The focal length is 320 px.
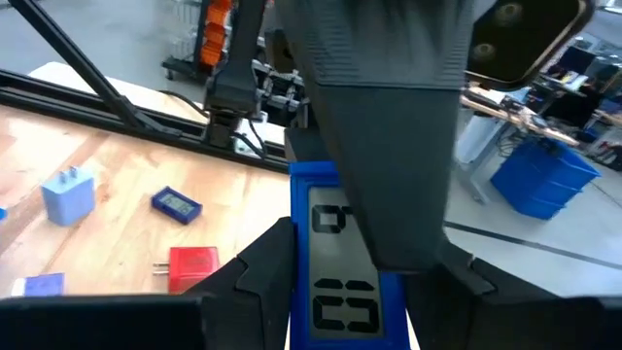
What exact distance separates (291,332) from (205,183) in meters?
0.466

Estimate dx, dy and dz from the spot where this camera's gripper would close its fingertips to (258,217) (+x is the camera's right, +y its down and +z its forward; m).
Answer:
(-0.097, 0.047, 0.393)

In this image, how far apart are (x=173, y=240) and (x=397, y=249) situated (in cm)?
41.0

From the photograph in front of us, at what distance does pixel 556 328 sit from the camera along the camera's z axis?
4.0 cm

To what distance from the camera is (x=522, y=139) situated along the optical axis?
2.812m

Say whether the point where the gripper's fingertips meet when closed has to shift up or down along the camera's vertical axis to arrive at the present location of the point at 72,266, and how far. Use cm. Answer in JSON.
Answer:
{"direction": "down", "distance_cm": 8.2}

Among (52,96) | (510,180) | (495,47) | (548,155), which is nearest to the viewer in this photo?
(495,47)

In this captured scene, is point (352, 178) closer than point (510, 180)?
Yes

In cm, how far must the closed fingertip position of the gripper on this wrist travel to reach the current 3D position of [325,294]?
2.6

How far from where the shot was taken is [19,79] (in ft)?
1.710

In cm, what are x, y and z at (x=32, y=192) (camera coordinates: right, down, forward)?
(-35.7, 2.2, 39.6)

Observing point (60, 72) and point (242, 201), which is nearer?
point (242, 201)

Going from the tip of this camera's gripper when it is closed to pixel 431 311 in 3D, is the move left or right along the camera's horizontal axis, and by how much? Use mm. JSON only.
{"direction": "right", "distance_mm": 18}

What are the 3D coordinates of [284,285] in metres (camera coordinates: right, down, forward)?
(-0.007, 0.027, 0.078)

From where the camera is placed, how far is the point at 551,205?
2.862 meters

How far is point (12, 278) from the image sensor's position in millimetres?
315

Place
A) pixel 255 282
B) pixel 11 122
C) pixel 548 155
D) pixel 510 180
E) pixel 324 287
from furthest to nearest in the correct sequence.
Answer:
pixel 510 180
pixel 548 155
pixel 11 122
pixel 324 287
pixel 255 282

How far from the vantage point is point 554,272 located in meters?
2.292

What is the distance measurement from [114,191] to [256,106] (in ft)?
0.809

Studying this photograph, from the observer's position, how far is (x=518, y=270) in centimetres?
215.4

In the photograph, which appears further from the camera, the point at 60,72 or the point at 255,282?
the point at 60,72

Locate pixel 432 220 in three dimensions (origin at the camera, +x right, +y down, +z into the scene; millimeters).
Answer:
(24, 9, 63)

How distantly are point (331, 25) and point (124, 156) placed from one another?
1.754ft

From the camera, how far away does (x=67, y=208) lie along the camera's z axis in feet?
1.196

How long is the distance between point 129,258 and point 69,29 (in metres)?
2.979

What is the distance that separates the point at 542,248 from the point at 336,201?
3.107 meters

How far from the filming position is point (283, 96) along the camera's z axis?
7.249ft
